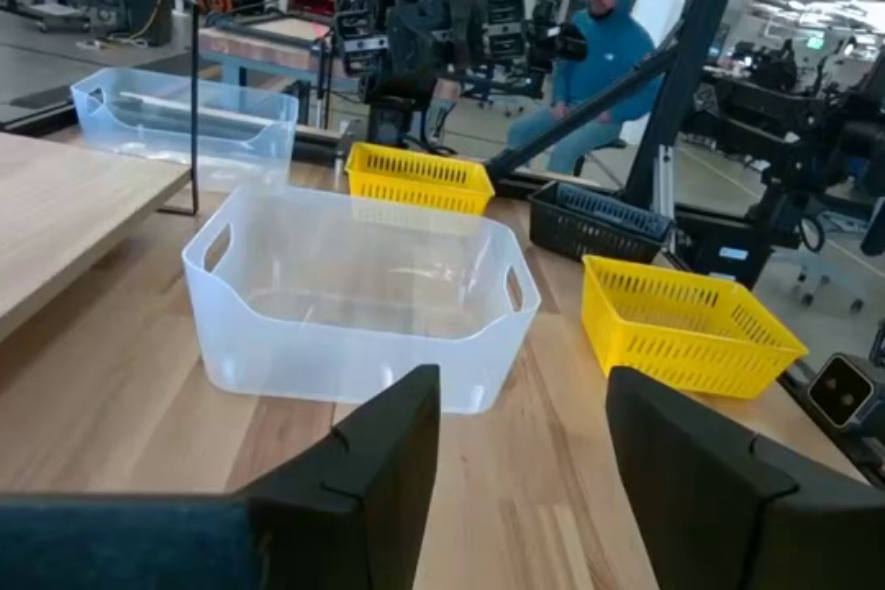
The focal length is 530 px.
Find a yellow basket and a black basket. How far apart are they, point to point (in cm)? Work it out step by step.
Yellow basket: pixel (428, 186), depth ≈ 54.1 cm
Black basket: pixel (582, 222), depth ≈ 57.8 cm
Difference in the image plane ≈ 16.6 cm
Depth difference = 57.8 - 54.1 = 3.7 cm
Distance = sqrt(difference in the image plane^2 + depth difference^2) = sqrt(16.6^2 + 3.7^2) = 17.0 cm
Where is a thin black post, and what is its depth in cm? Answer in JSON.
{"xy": [695, 33], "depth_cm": 65.8}
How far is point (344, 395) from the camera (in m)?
0.320
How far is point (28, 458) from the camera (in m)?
0.245
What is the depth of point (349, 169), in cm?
53.0
